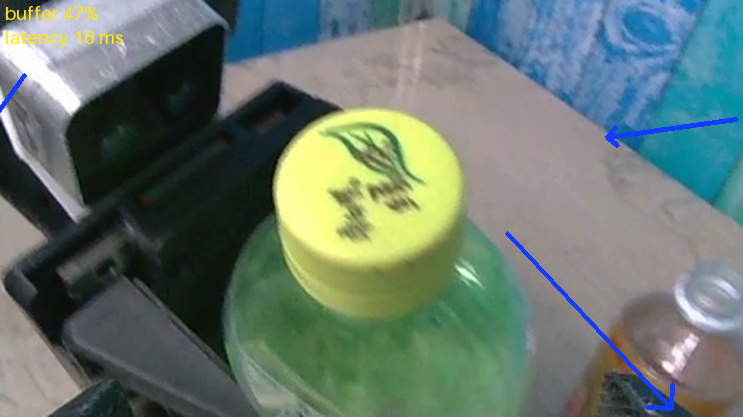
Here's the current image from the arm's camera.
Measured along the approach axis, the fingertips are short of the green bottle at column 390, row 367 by 1.0 inches.
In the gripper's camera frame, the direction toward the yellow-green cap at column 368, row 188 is up.
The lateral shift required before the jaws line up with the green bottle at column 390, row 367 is 0.2 inches to the right.
